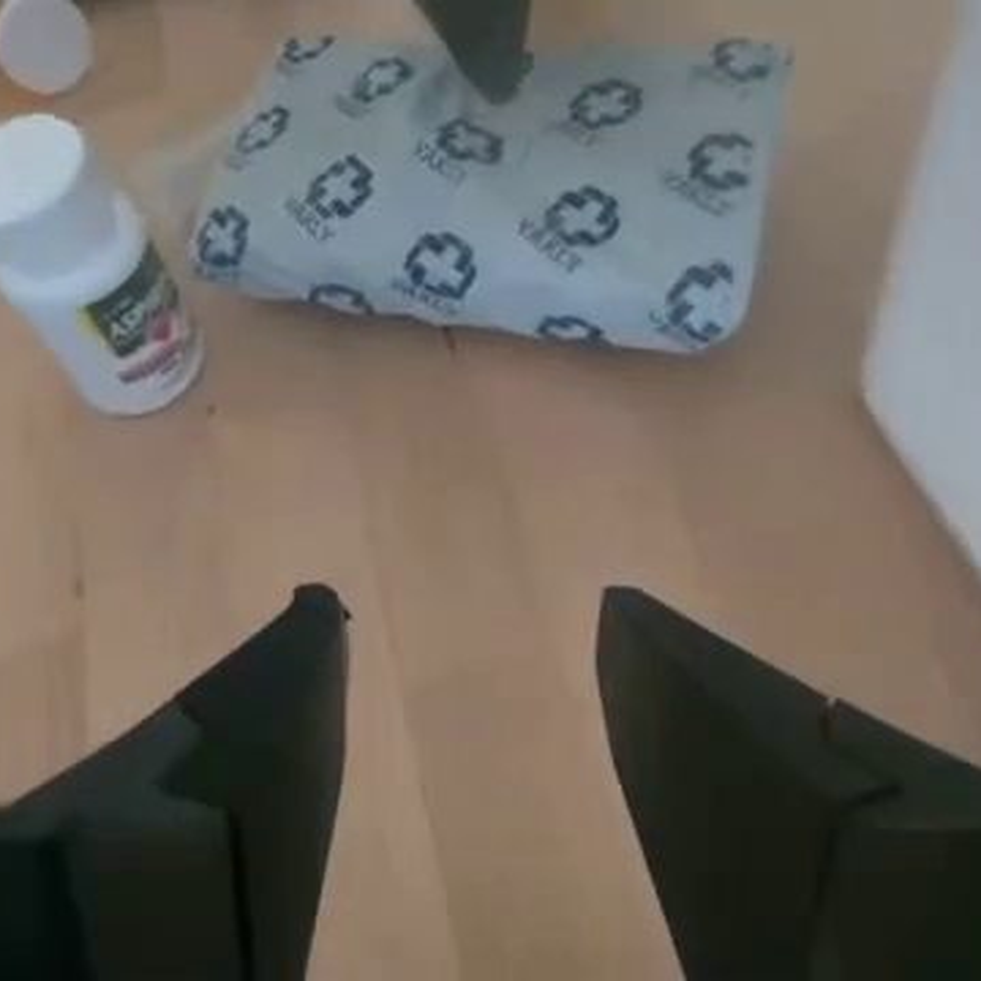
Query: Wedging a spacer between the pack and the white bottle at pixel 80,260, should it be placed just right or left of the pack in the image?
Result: Left.
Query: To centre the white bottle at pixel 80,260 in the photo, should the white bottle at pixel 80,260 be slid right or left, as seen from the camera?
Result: Right.
